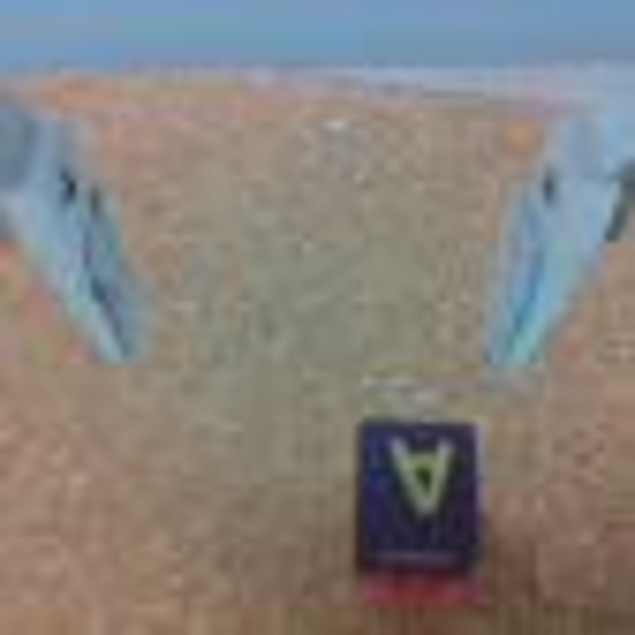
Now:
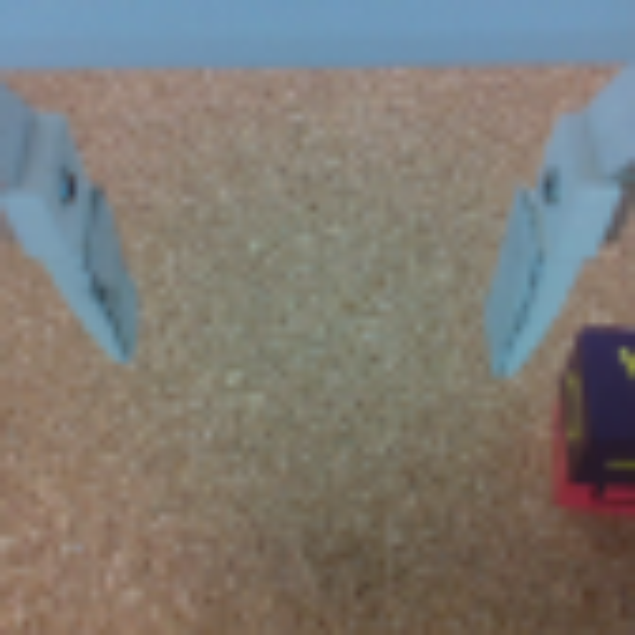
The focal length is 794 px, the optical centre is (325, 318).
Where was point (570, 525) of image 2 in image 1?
[373, 616]
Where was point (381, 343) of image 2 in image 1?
[211, 424]
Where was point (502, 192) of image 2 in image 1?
[349, 271]
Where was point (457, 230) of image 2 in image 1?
[301, 308]
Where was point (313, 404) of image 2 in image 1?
[134, 487]
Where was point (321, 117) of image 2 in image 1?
[183, 191]
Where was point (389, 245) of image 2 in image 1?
[232, 322]
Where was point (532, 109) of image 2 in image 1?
[387, 190]
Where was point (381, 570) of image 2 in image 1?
out of view
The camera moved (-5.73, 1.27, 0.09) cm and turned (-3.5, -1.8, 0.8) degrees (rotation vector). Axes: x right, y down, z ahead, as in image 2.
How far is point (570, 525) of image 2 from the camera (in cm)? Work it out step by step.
Same point in image 1: (373, 616)
Lens distortion: small
Without the rotation = (373, 616) rotated by (3.5, 1.8, -0.8) degrees = (401, 562)
Shift in x = 401 − 570 = -169 px
Pixels from centre = 401 − 325 = 76 px
Depth = (focal length × move right − pixels from centre × move ahead) / shift = (794 × (-5.73) − 76 × 0.09) / (-169) = (-4549.62 − 6.84) / (-169) = -4556.46 / (-169) = 27.0 cm
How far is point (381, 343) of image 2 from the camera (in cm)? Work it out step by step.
Same point in image 1: (211, 424)
Lens distortion: small
Without the rotation = (211, 424) rotated by (3.5, 1.8, -0.8) degrees = (238, 376)
Shift in x = 238 − 381 = -143 px
Pixels from centre = 238 − 325 = -87 px
Depth = (focal length × move right − pixels from centre × move ahead) / shift = (794 × (-5.73) − (-87) × 0.09) / (-143) = (-4549.62 − (-7.83)) / (-143) = -4541.79 / (-143) = 31.8 cm
